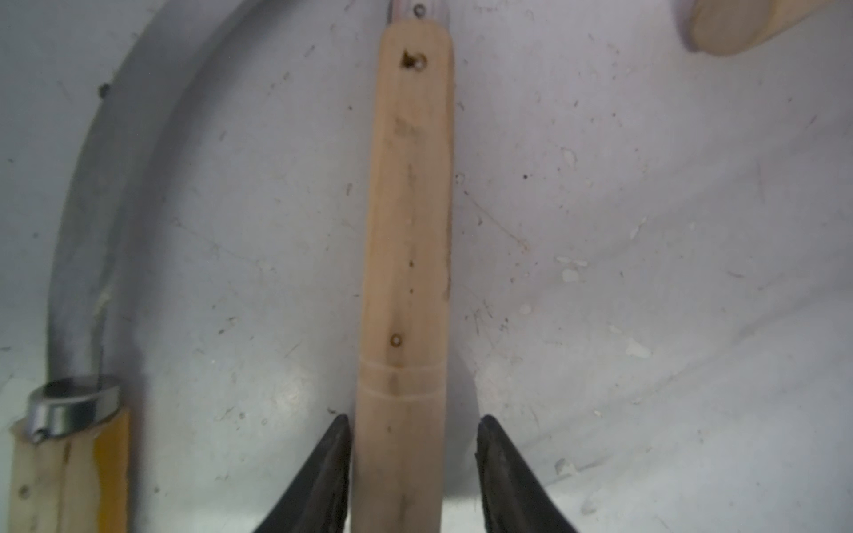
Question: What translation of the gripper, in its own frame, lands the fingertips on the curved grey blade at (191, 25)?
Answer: Left by 6.3 cm; up by 10.5 cm; forward by 3.8 cm.

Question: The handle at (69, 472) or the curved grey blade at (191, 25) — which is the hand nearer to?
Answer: The handle.

